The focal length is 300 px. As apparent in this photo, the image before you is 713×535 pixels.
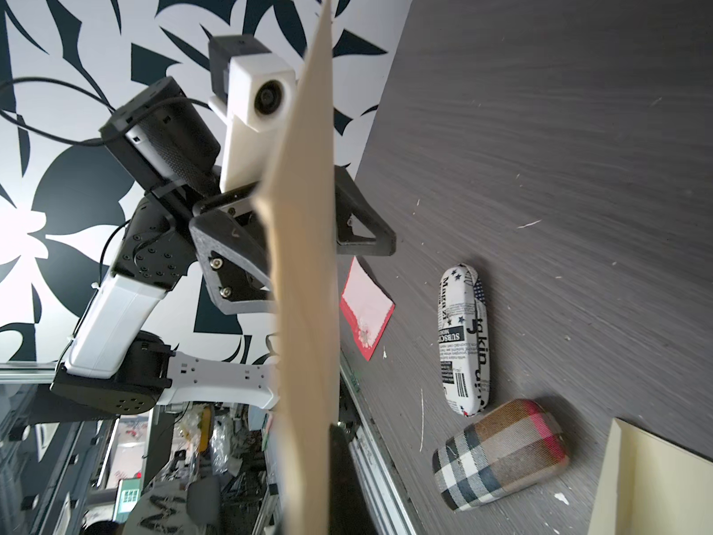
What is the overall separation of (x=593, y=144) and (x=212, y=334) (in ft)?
2.754

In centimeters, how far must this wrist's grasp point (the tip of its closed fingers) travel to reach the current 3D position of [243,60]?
17.9

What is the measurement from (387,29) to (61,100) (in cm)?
63.5

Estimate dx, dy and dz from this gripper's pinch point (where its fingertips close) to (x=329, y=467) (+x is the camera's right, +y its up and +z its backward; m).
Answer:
(0.001, 0.005, 0.021)

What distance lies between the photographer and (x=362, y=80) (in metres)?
0.667

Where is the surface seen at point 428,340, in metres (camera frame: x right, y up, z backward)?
(0.102, -0.100, -0.442)

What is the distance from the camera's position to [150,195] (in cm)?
24.5

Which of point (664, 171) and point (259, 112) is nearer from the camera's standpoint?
point (259, 112)

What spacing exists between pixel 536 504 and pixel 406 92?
22.95 inches

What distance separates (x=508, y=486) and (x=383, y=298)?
0.306 metres

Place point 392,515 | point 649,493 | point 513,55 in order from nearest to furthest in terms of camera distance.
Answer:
1. point 649,493
2. point 513,55
3. point 392,515

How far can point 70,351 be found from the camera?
0.340m

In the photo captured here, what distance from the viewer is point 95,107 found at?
50.9 cm

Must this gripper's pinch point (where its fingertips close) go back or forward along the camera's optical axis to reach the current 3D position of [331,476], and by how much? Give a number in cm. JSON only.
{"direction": "back", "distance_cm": 2.4}

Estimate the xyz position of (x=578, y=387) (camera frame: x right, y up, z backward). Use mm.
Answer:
(196, -100, -283)

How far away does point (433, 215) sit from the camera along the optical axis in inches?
18.33

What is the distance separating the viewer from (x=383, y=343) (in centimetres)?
53.3

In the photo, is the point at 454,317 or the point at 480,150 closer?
the point at 454,317

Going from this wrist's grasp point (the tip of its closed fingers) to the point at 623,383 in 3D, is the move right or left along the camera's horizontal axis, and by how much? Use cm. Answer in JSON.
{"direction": "right", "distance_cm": 22.0}

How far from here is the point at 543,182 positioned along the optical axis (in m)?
0.333

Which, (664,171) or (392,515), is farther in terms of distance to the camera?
(392,515)

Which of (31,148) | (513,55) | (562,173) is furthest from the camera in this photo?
(31,148)

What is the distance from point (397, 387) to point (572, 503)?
0.799 feet

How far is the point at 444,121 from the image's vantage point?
47.1cm

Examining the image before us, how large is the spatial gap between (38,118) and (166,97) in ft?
1.654

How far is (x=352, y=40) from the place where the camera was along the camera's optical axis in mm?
627

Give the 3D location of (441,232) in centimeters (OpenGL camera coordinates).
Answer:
(12.1, 4.7, -44.6)
